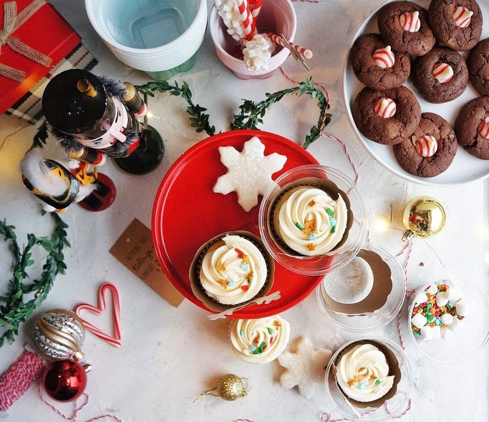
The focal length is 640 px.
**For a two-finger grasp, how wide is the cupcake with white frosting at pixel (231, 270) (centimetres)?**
7.6 centimetres.

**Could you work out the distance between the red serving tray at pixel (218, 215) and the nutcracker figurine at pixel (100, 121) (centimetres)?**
17.0 centimetres.

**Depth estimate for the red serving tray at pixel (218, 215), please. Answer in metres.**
0.651 metres.

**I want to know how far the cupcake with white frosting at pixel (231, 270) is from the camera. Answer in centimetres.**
59.2 centimetres.

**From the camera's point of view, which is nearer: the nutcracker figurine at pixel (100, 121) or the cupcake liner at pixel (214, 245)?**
The nutcracker figurine.

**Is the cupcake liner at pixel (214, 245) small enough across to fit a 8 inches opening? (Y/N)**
Y.

